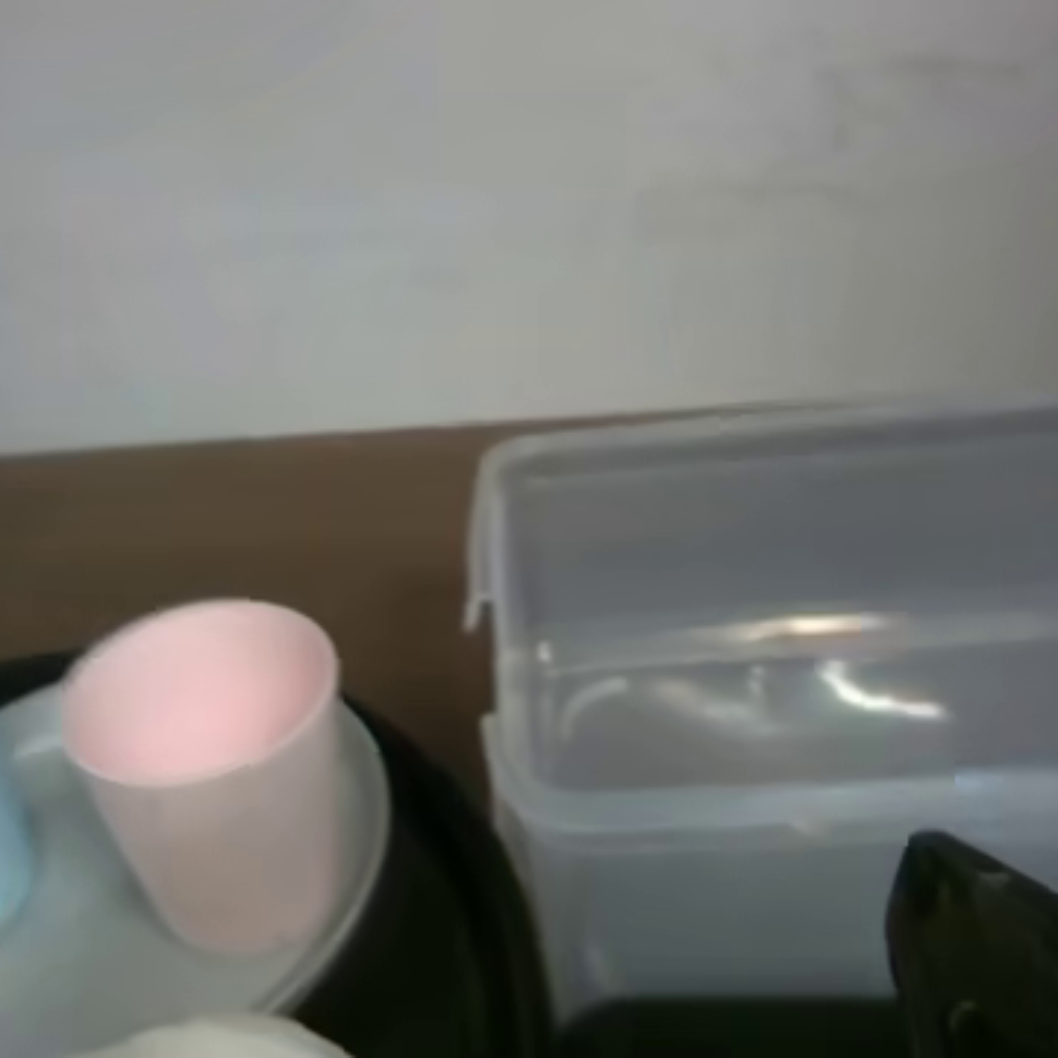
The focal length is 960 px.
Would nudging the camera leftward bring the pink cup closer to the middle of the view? Yes
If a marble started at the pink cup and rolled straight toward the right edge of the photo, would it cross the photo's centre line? Yes
